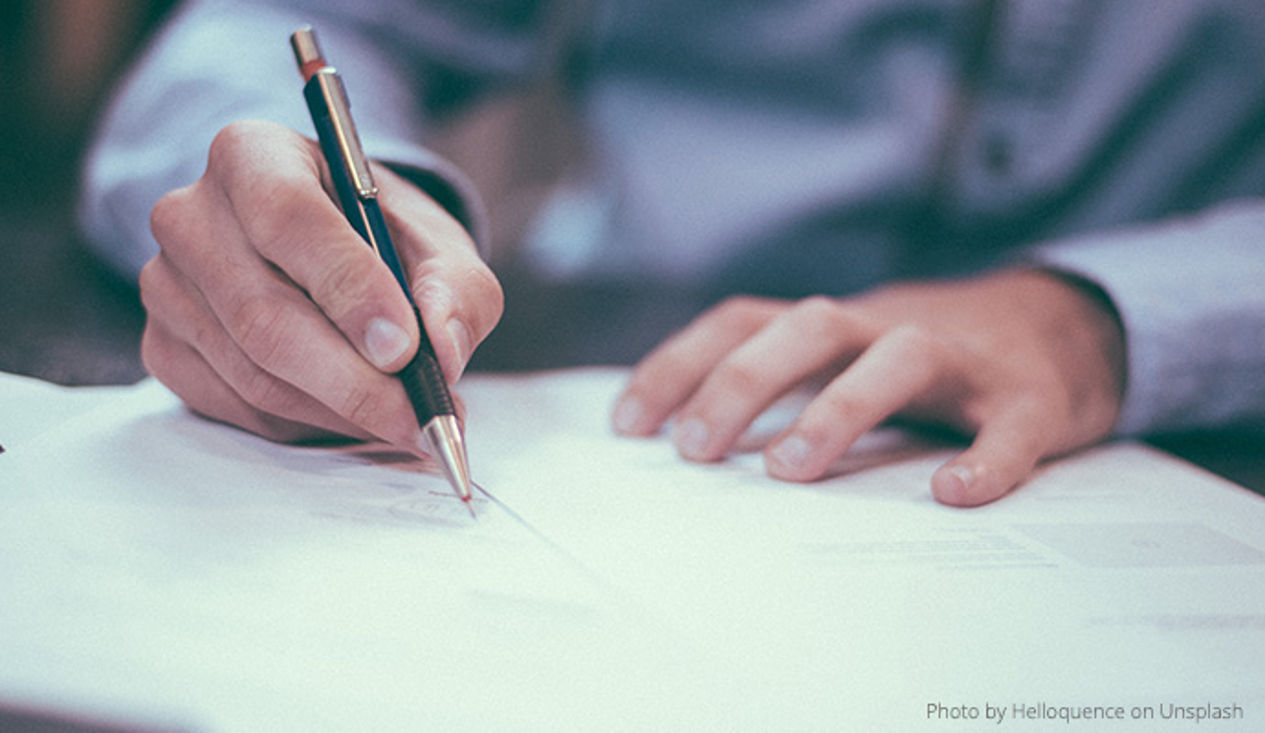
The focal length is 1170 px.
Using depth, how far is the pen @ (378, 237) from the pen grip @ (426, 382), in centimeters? 4.4 centimeters
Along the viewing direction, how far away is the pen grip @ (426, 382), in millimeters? 290 millimeters
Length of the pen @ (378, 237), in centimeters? 13.6 centimeters
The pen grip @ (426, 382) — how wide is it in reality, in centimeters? 1.0 centimeters
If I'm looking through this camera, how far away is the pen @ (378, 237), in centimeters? 30.6 centimeters
